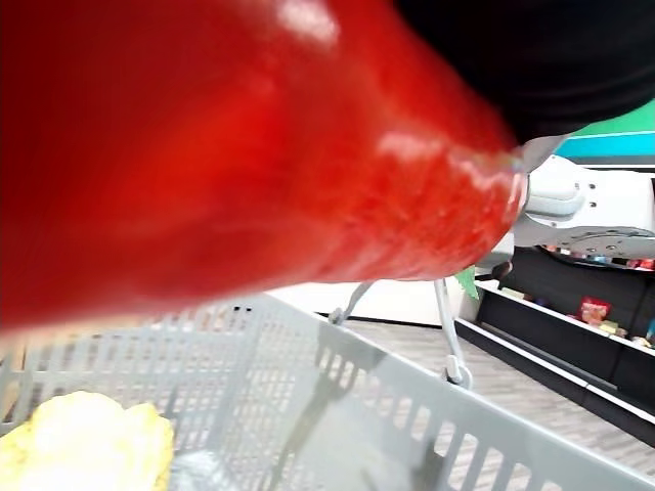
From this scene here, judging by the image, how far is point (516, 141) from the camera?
0.289 feet

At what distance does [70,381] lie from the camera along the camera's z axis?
0.233 m

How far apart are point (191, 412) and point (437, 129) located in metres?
0.337

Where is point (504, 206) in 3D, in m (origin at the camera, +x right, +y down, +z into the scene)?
(0.048, -0.014, 0.089)

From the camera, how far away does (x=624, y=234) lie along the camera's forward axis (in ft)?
0.773

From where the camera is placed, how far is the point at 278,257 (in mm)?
67

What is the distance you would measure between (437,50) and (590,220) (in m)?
0.238

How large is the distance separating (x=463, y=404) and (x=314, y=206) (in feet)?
0.571

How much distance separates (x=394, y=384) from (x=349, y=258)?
166 millimetres

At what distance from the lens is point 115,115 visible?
0.136 ft

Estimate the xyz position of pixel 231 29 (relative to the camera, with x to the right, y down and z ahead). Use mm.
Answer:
(-16, -33, 46)

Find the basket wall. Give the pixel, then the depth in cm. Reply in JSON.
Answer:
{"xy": [409, 409], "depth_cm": 20.6}

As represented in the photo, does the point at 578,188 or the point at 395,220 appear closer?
the point at 395,220

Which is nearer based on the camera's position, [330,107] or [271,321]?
[330,107]

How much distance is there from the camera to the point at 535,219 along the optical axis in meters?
0.233

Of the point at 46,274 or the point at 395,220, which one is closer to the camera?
the point at 46,274

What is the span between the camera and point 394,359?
0.216m

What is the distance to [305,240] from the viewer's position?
0.068 m

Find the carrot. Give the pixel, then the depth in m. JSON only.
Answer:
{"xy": [257, 153], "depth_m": 0.053}
